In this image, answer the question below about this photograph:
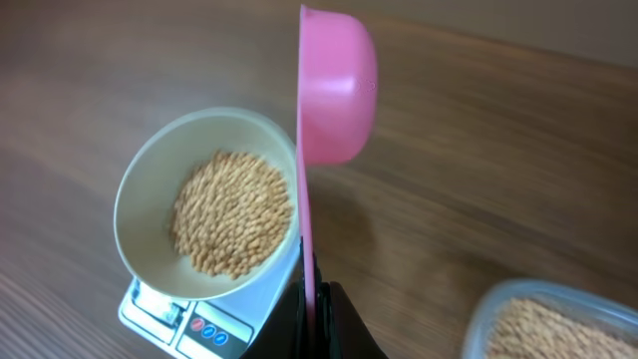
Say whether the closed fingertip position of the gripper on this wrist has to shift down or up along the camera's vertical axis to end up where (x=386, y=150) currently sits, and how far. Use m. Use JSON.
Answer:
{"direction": "up", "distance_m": 0.069}

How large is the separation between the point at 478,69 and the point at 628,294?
27.6cm

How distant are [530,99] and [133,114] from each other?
0.515m

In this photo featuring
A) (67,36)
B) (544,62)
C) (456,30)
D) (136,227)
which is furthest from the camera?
(67,36)

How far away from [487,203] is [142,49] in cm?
53.1

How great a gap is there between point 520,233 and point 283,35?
39.1 centimetres

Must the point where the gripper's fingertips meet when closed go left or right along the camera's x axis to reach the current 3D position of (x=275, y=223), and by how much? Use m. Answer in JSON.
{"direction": "left", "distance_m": 0.038}

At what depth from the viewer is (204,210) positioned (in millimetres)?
314

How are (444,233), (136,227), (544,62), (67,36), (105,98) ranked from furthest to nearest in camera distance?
(67,36)
(105,98)
(544,62)
(444,233)
(136,227)

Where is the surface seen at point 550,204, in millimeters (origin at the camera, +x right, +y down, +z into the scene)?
(241, 27, 329)

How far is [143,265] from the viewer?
0.897 ft

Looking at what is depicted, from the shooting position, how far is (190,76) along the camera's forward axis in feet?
1.520

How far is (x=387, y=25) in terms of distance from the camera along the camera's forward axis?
0.443 metres

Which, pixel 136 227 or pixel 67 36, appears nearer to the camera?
pixel 136 227

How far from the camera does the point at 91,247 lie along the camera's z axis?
38.8 centimetres

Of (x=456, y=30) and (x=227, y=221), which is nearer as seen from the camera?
(x=227, y=221)

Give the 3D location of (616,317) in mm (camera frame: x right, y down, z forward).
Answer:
(213, 98, 227)

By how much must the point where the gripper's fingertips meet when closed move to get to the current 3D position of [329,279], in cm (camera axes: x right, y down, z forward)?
(1.4, 6.9, 24.0)

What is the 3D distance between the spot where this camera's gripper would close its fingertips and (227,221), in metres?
0.231

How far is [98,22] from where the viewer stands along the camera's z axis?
1.764 feet

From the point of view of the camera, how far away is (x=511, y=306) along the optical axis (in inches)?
10.51

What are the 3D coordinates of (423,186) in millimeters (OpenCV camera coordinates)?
(118, 9, 355)

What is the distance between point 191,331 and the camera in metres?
0.319

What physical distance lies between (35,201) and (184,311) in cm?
28.0

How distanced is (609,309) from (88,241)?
51.5cm

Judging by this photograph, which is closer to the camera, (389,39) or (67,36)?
(389,39)

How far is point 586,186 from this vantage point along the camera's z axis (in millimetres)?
330
